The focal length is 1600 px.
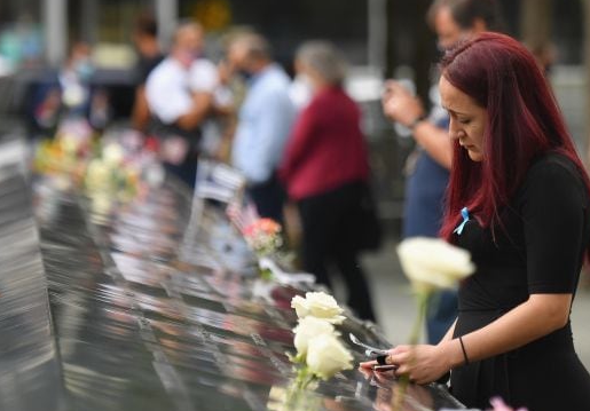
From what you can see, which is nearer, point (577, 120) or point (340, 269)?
point (340, 269)

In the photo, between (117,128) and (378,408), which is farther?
(117,128)

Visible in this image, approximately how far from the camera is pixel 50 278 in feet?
16.9

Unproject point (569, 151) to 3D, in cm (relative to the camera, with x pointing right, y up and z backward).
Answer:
(69, 14, -404)

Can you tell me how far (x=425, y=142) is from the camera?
678 cm

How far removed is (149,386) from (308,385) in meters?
0.52

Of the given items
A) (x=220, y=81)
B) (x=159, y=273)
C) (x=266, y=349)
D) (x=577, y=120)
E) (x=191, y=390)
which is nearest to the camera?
(x=191, y=390)

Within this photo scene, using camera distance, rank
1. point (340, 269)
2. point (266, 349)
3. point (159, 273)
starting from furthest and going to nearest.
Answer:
point (340, 269) → point (159, 273) → point (266, 349)

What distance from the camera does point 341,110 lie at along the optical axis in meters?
10.7

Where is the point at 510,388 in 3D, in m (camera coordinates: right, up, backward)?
(0.55, -0.47, -4.12)

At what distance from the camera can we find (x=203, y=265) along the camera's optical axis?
6.74 m

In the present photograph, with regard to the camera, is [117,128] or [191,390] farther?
[117,128]

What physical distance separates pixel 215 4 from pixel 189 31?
19.7m

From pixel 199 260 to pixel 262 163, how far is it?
528 cm

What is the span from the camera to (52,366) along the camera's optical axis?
11.4 ft

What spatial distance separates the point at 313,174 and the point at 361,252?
0.63m

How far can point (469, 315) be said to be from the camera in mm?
4239

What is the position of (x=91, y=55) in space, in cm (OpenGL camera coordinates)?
(-378, 278, -2961)

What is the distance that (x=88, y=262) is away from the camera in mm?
5878

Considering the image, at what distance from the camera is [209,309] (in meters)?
5.23

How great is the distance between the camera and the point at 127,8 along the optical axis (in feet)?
109

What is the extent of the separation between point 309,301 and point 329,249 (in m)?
6.63

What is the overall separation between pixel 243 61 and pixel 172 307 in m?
7.31
